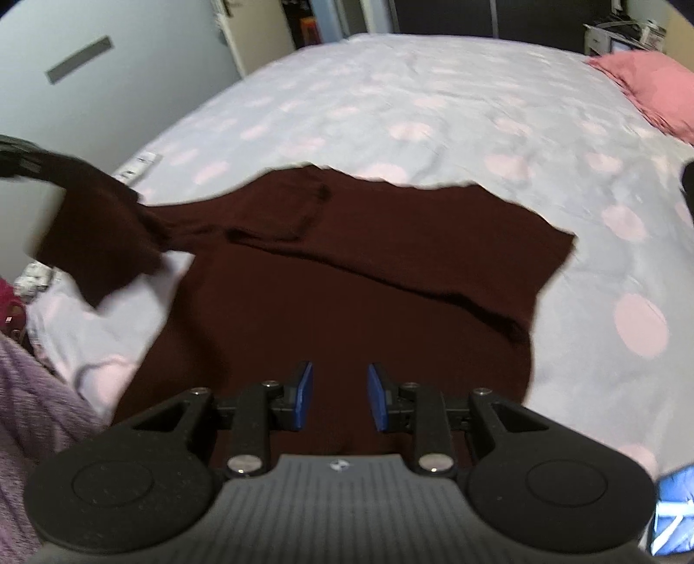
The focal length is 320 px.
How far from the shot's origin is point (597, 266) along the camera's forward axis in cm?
25.8

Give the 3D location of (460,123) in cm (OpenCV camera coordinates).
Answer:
(20.4, -29.2, 47.7)

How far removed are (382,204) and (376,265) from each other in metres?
0.093

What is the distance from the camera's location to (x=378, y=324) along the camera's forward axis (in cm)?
27.1

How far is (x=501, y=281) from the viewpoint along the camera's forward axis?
26.0cm

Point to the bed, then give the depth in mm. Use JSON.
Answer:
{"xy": [434, 109], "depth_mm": 530}

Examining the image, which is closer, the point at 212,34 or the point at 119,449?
the point at 119,449

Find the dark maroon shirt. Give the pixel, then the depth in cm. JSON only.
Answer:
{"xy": [347, 295], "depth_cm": 29.5}

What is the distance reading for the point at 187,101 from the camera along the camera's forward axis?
163.5 cm

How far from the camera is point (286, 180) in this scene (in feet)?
1.358

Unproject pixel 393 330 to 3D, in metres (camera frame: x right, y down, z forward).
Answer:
(0.043, 0.030, 0.264)

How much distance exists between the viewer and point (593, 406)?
0.187 meters

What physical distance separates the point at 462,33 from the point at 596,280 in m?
2.393

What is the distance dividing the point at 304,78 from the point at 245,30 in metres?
1.560

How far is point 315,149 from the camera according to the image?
0.502 metres

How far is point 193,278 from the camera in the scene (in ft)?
1.157

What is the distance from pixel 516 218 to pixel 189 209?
17.84 inches

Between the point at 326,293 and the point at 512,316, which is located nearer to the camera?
the point at 512,316
